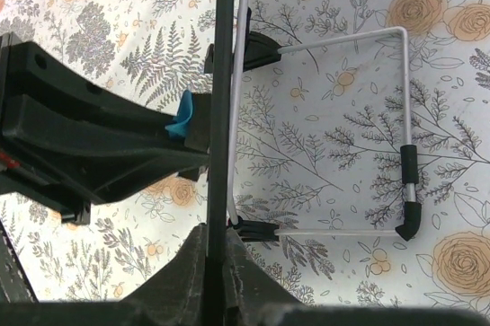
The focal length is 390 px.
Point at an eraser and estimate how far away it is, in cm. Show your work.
Pixel: (181, 114)
Opposite edges: (171, 138), (193, 99)
Span in pixels = sqrt((193 - 171)^2 + (138 - 99)^2) = 45 px
Physical span: about 2.8 cm
Depth = focal length * physical span / span in pixels = 390 * 2.8 / 45 = 24.3 cm
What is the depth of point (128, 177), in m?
0.256
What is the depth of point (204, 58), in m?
0.389
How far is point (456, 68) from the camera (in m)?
0.257
